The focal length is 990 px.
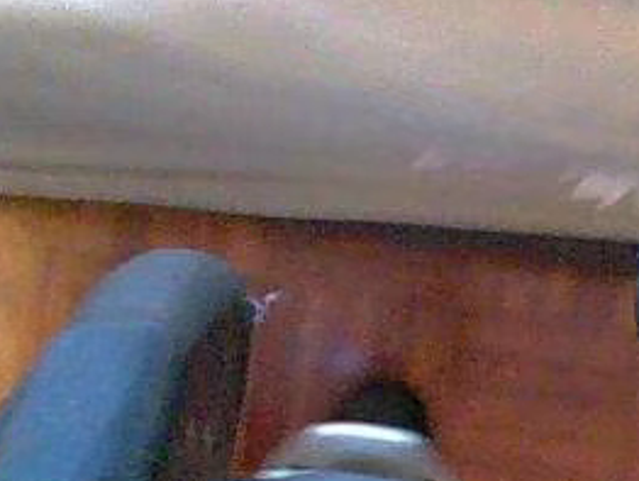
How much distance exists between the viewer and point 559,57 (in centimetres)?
27.3

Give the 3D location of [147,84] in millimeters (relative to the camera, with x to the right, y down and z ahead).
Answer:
(-53, -47, 320)

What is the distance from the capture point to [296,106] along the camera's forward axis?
32.4 centimetres

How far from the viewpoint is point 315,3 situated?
263 millimetres

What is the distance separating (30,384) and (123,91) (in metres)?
0.267

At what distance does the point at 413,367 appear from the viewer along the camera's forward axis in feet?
2.303

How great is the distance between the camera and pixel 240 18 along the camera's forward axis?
274 millimetres

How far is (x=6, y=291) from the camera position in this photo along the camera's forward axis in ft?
2.382

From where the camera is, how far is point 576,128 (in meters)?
0.314

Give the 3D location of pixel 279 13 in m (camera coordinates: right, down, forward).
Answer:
(-0.010, -0.059, 0.269)

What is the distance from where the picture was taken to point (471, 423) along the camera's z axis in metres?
0.695

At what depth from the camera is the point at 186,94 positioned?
32.3 cm

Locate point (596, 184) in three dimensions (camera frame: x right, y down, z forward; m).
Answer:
(0.104, -0.021, 0.366)
